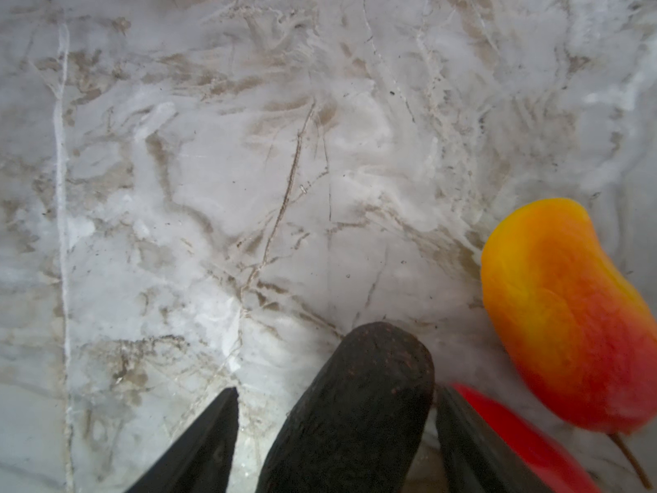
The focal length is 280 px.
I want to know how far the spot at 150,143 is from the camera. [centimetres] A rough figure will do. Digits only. 17
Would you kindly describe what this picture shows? A gripper is positioned around a dark, rounded object on a grey and white veined surface, with a red and yellow mango-like fruit and a smooth red object nearby.
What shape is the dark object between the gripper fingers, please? Elongated with a rounded end.
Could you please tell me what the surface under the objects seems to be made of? The surface looks like marble or a marble-patterned material.
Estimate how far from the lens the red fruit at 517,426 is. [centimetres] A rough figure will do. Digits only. 10
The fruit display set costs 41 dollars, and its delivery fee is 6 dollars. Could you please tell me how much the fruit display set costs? The fruit display set costs 41 dollars.
